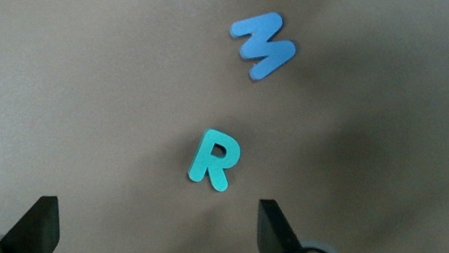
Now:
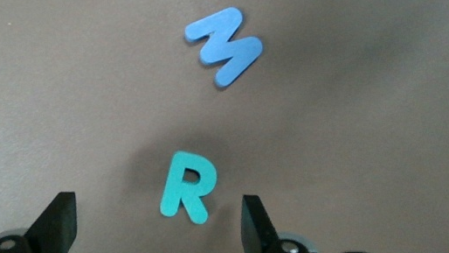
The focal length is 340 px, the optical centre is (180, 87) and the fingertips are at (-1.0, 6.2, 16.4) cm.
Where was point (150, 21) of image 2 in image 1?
[201, 13]
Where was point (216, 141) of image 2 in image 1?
[243, 124]
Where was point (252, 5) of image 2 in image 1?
[293, 13]
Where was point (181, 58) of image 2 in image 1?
[224, 50]
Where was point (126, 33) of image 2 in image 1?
[178, 21]
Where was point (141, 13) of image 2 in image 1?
[194, 5]
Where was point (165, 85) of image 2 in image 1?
[206, 71]
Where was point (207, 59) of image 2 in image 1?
[246, 54]
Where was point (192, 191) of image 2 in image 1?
[218, 163]
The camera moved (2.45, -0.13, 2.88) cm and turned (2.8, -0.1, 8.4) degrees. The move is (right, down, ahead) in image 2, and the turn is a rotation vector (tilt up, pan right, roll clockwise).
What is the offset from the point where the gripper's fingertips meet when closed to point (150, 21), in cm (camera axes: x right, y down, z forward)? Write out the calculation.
Same point in image 1: (201, 13)
Lens distortion: small
With the camera's turn undone = (201, 13) rotated by (-2.8, 0.1, -8.4) degrees = (192, 28)
Shift in x = 192 - 150 = 42 px
Pixels from centre = 192 - 180 = 12 px
Depth = (focal length · move right - pixels from centre · move ahead) / shift = (340 · 2.45 - 12 · 2.88) / 42 = (833 - 34.56) / 42 = 798.44 / 42 = 19.0 cm
Right of the camera = (x - centre x) · depth / focal length = (150 - 180) · 19.0 / 340 = -1.7 cm
Down from the camera = (y - centre y) · depth / focal length = (21 - 87) · 19.0 / 340 = -3.7 cm
Offset = (right, down, depth) - fingertips = (-1.7, -3.7, 19.0) - (-1.0, 6.2, 16.4) = (-0.7, -9.9, 2.6) cm
Would closing now pinch that exact spot? no
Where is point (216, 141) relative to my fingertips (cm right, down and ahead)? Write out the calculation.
Same point in image 1: (243, 124)
Lens distortion: small
With the camera's turn undone = (243, 124) rotated by (-2.8, 0.1, -8.4) degrees = (250, 131)
Shift in x = 250 - 216 = 34 px
Pixels from centre = 250 - 180 = 70 px
Depth = (focal length · move right - pixels from centre · move ahead) / shift = (340 · 2.45 - 70 · 2.88) / 34 = (833 - 201.6) / 34 = 631.4 / 34 = 18.6 cm
Right of the camera = (x - centre x) · depth / focal length = (216 - 180) · 18.6 / 340 = 2.0 cm
Down from the camera = (y - centre y) · depth / focal length = (141 - 87) · 18.6 / 340 = 3.0 cm
Offset = (right, down, depth) - fingertips = (2.0, 3.0, 18.6) - (-1.0, 6.2, 16.4) = (3.0, -3.2, 2.2) cm
Would closing now pinch that exact spot? no
